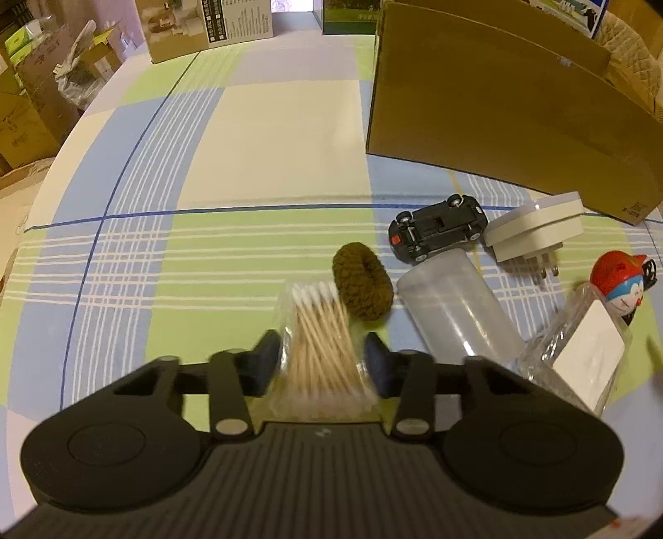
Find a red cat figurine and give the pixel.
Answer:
(620, 286)

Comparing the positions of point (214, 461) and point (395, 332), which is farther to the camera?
point (395, 332)

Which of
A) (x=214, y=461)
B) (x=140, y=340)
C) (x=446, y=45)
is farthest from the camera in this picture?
(x=140, y=340)

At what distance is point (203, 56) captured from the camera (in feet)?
1.080

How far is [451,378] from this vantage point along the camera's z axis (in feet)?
0.287

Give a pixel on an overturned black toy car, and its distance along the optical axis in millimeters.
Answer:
(439, 228), 187 millimeters

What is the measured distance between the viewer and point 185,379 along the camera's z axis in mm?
85

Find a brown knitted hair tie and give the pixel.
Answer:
[365, 286]

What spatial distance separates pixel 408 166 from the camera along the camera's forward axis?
0.763 ft

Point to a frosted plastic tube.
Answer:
[452,307]

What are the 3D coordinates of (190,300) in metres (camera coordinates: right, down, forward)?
(-0.083, 0.023, 0.180)

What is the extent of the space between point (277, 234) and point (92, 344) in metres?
0.153

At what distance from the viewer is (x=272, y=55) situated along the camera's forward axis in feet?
1.057

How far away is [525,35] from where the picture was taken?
0.112 metres

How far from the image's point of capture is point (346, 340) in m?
0.141

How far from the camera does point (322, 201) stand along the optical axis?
216mm

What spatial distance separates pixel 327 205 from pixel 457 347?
128 millimetres

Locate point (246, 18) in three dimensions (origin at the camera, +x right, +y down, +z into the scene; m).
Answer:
(-0.105, -0.333, 0.313)

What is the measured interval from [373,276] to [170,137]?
0.231 metres

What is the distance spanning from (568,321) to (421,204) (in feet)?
0.434

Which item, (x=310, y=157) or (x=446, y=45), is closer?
(x=446, y=45)

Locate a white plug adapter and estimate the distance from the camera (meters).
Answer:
[535, 228], 0.147 meters
